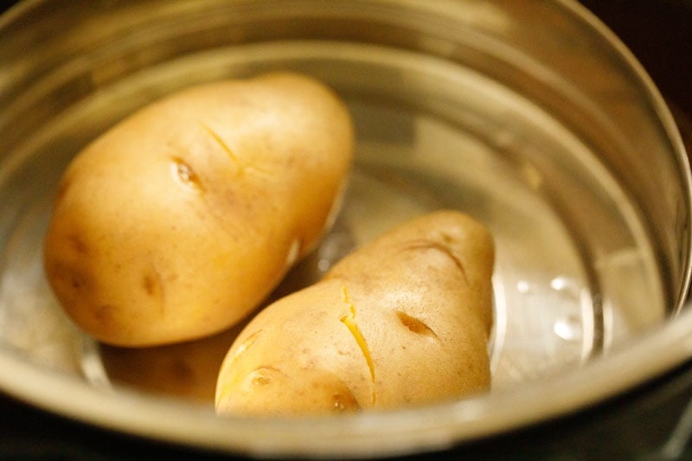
Question: Determine the distance from pixel (x=272, y=221) to the potato at (x=197, y=208). [cm] Just the number.
Answer: 2.2

Question: Determine the distance from pixel (x=65, y=260) to pixel (x=92, y=266). [cm] Just the number.
Answer: 0.9

Question: Is the gap between the camera and the potato at (x=197, y=208) smaller than 20 cm? (yes/no)
Answer: no

